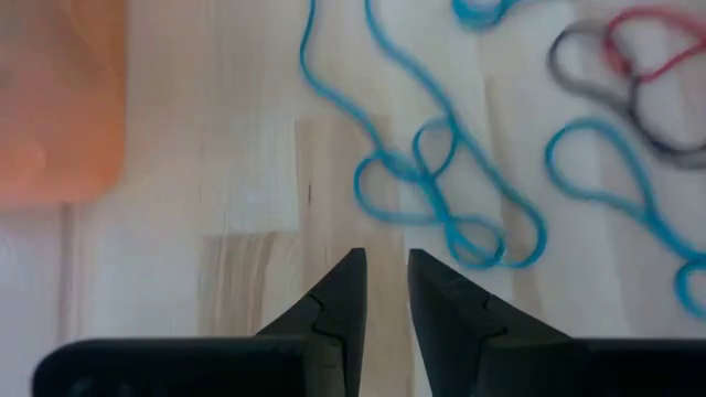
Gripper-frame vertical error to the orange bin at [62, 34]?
Up: 0.068 meters
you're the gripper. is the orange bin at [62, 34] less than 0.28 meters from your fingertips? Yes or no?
Yes
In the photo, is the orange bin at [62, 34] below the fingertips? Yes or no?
No
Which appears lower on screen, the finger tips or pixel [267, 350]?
Pixel [267, 350]
